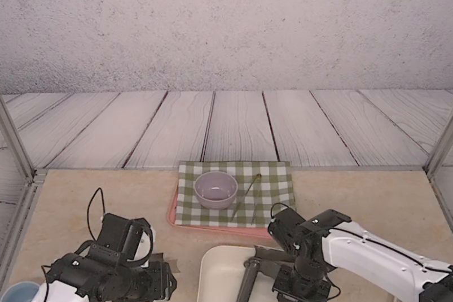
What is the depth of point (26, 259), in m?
1.069
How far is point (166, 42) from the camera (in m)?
0.987
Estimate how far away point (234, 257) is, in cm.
97.1
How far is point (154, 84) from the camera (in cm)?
106.9
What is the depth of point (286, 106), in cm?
111.7
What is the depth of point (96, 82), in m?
1.066
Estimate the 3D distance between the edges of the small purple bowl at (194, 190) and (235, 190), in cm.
11.0
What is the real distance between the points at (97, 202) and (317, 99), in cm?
64.7
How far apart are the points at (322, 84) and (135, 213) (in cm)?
58.5
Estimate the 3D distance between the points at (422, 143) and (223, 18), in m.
0.680
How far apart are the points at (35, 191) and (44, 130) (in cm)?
18.2
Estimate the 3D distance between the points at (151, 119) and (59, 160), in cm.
31.9
